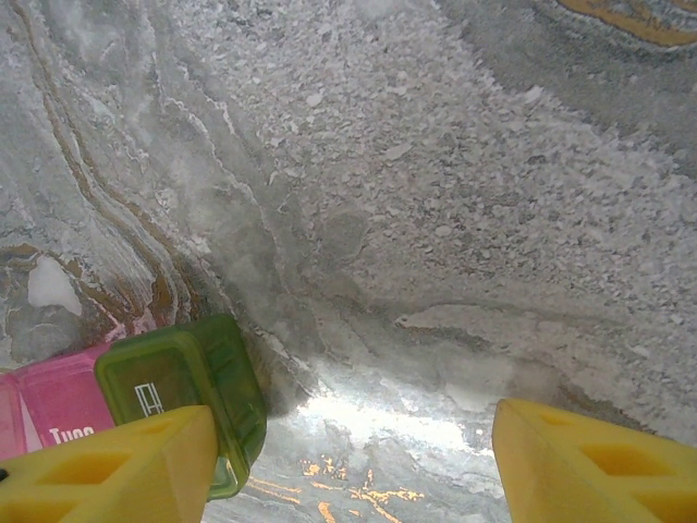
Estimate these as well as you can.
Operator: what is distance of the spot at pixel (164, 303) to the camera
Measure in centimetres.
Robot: 12.1 centimetres.
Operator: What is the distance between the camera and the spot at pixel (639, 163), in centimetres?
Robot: 8.3 centimetres.
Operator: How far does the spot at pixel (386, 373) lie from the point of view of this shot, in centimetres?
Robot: 10.6 centimetres.
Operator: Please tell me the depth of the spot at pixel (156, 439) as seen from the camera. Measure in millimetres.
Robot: 74 millimetres.
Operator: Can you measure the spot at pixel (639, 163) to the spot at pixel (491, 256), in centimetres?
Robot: 3.3 centimetres.
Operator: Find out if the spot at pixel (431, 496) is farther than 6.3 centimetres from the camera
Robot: Yes.
